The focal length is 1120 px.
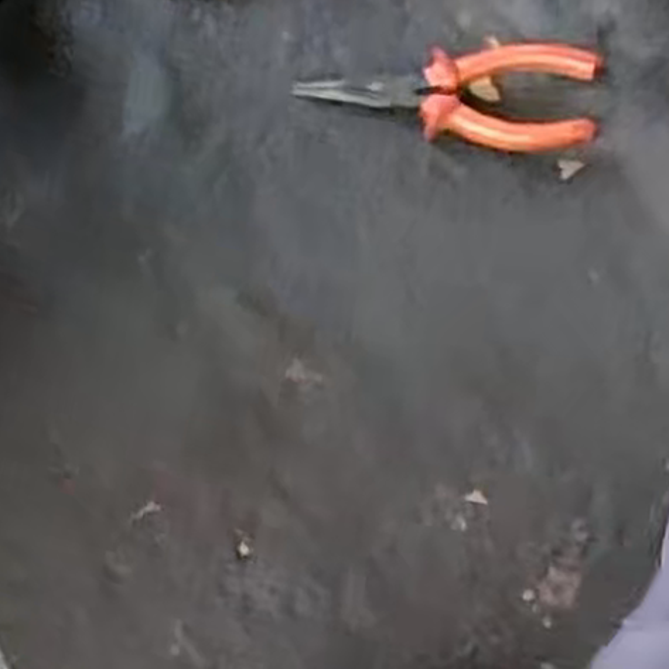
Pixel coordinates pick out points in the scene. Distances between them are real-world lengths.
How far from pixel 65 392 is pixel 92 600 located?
106mm

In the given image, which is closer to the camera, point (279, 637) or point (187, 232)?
point (279, 637)

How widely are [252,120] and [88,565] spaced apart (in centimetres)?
26.0

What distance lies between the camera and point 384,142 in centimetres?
61.6

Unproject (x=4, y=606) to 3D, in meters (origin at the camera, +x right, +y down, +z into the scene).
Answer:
(-0.150, 0.124, 0.493)

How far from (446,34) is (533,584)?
305 mm

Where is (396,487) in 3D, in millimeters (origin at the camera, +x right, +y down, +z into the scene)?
(29, 74, 548)

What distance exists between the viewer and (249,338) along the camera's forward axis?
1.896 ft

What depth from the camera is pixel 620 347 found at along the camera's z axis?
1.918ft

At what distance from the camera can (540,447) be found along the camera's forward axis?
0.560m

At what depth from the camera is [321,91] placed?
624 millimetres

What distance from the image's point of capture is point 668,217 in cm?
59.7

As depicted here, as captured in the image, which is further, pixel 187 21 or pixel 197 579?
pixel 187 21

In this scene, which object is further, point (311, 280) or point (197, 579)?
point (311, 280)

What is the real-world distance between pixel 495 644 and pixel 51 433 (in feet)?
0.762

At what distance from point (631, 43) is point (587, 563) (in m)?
0.277

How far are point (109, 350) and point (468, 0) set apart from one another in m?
0.281

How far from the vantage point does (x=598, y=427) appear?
22.33 inches

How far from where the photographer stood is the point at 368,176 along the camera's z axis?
61.3cm

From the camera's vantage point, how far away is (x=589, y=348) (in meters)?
0.585

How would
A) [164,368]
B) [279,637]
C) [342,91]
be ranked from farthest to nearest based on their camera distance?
[342,91] → [164,368] → [279,637]

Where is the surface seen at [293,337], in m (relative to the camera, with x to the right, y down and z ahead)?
(-0.022, 0.002, 0.581)

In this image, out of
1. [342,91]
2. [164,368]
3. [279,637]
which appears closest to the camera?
[279,637]
